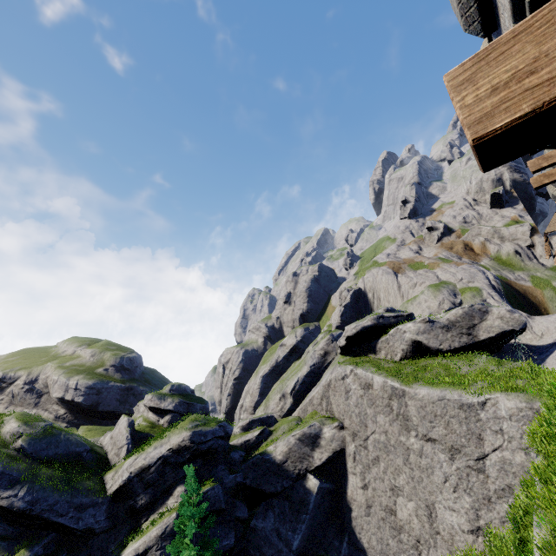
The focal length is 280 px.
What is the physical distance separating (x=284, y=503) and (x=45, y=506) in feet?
69.8

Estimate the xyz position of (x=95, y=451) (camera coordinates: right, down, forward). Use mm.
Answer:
(-20019, 19064, 30578)

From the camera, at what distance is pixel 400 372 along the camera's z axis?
26.8 metres

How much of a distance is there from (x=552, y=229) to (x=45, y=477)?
62.0m

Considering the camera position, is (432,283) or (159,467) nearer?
(159,467)

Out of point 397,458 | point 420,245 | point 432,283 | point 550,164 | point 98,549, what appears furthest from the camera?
point 420,245

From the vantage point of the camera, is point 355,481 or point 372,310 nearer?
point 355,481

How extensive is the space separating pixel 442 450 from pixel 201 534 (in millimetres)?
21480

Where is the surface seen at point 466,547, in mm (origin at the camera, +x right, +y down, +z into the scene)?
(12149, 17344, 17875)

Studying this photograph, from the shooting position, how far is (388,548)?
24.0 meters

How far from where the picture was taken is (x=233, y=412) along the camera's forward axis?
66062mm

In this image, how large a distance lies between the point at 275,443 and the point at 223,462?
247 inches

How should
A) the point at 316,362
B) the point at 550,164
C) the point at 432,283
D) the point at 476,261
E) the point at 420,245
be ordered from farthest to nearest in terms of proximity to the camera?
the point at 420,245, the point at 476,261, the point at 432,283, the point at 316,362, the point at 550,164

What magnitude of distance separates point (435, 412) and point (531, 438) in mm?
10914

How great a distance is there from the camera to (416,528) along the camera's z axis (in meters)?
22.0

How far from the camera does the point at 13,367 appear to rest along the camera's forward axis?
176 feet

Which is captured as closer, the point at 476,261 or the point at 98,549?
the point at 98,549

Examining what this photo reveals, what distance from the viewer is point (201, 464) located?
86.3ft

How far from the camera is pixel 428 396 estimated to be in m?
22.1

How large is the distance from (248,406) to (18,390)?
42.3 meters

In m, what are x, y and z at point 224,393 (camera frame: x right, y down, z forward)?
(-12.85, 27.90, 66.88)

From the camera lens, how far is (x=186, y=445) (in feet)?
85.5

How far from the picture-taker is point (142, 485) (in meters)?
25.6
